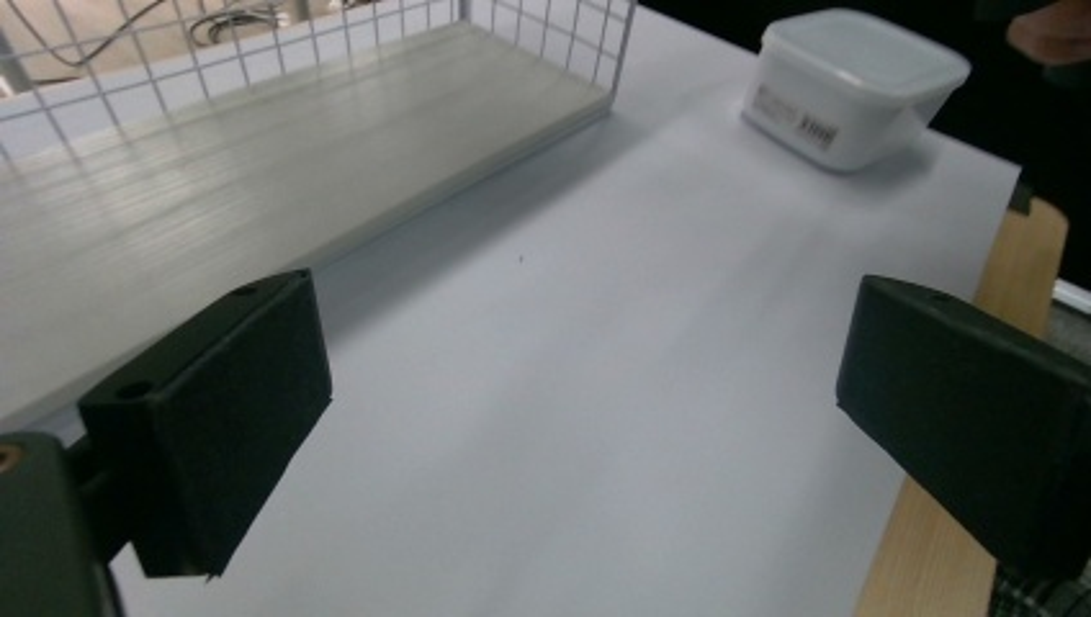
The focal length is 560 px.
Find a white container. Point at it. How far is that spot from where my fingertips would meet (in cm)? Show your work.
Where the fingertips would meet: pixel (595, 318), depth ≈ 11.2 cm
White container: pixel (855, 83), depth ≈ 34.3 cm
Forward = object depth - fingertip depth = 34.3 - 11.2 = 23.1 cm
Right of the fingertips ≈ 18.2 cm
Down from the fingertips ≈ -14.2 cm
Straight-line distance = sqrt(forward^2 + right^2 + down^2) = sqrt(23.1^2 + 18.2^2 + (-14.2)^2) = 32.7 cm
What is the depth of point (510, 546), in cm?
19.5
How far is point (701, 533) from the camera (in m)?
0.207
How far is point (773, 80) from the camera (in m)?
0.387
